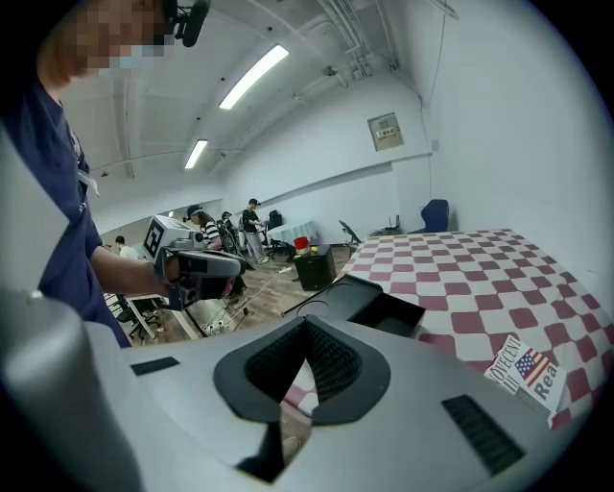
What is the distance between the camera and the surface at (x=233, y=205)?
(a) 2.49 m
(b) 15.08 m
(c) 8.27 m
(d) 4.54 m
(d) 4.54 m
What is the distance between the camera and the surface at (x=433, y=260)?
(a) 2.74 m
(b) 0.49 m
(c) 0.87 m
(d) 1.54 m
(b) 0.49 m
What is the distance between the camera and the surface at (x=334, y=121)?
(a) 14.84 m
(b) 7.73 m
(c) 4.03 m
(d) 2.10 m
(d) 2.10 m
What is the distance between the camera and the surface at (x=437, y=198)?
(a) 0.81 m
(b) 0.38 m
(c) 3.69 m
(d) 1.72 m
(d) 1.72 m
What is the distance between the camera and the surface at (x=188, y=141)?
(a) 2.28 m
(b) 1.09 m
(a) 2.28 m
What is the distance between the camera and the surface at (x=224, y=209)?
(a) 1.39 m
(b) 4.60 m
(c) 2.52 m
(b) 4.60 m
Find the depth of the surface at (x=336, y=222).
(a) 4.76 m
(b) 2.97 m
(b) 2.97 m
